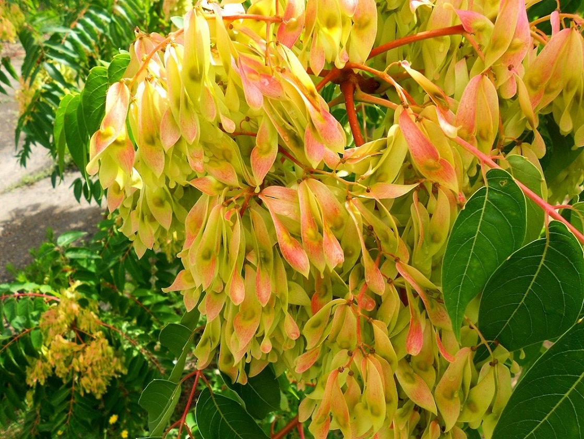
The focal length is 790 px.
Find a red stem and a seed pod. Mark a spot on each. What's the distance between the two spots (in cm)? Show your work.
Red stem: pixel (416, 37), depth ≈ 42.1 cm
Seed pod: pixel (451, 389), depth ≈ 38.9 cm
Gap in the image plane ≈ 18.1 cm
Depth gap = 42.1 - 38.9 = 3.2 cm
Total distance = √(gap in the image plane² + depth gap²) = √(18.1² + 3.2²) = 18.4 cm
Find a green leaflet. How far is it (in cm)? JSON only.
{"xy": [481, 241], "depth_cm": 36.3}
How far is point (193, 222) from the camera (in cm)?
40.2
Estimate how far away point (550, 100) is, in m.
0.416
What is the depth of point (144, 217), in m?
0.434
